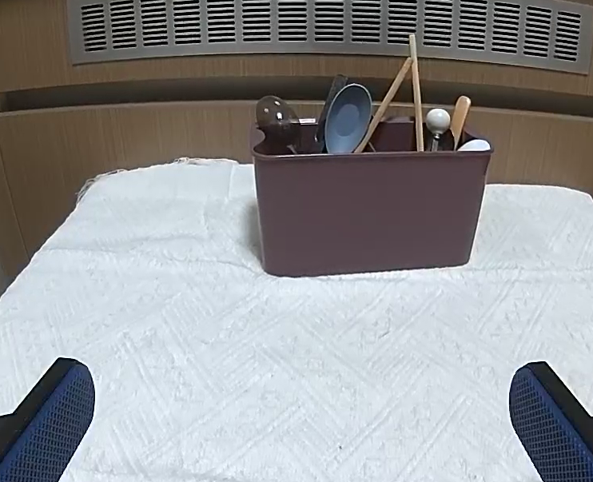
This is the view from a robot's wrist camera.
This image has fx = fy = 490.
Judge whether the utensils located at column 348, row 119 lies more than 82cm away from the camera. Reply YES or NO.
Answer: NO
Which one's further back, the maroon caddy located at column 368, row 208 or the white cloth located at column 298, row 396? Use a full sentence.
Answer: In terms of distance to the camera, between the maroon caddy located at column 368, row 208 and the white cloth located at column 298, row 396 the larger belongs to the maroon caddy.
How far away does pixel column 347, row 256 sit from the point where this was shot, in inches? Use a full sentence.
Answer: Pixel column 347, row 256 has a depth from the camera of 15.4in.
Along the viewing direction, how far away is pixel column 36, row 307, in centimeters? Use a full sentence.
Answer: Pixel column 36, row 307 is at a depth of 35.8cm.
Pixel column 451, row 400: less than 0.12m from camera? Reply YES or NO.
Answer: NO
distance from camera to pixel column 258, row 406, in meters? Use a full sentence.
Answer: Looking through the camera, pixel column 258, row 406 is about 0.285m away.
